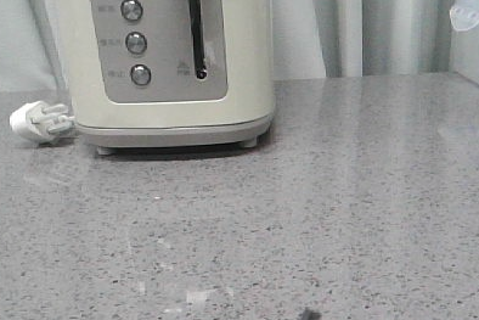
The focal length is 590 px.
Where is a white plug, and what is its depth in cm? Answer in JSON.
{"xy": [39, 122], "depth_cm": 45.9}
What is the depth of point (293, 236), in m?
0.325
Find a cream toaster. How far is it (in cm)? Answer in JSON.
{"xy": [173, 51], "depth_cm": 39.8}
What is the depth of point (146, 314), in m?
0.263
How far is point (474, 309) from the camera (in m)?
0.259
